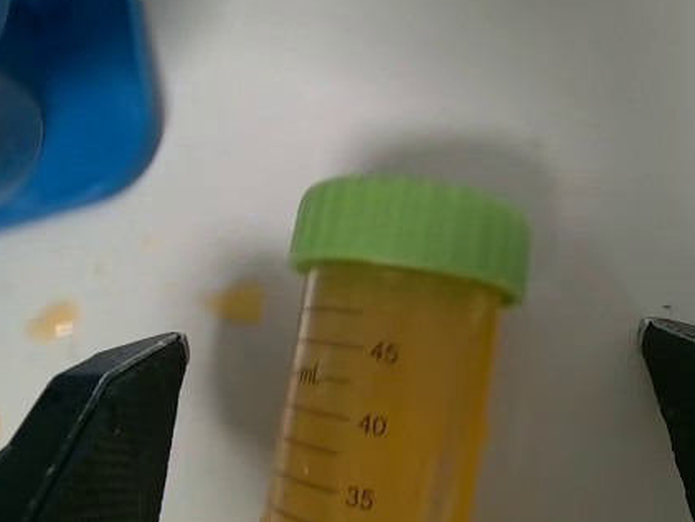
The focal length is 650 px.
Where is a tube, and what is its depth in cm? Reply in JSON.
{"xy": [387, 441], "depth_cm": 8.7}
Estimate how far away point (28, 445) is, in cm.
6.5
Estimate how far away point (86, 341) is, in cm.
12.9
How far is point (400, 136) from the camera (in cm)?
11.7
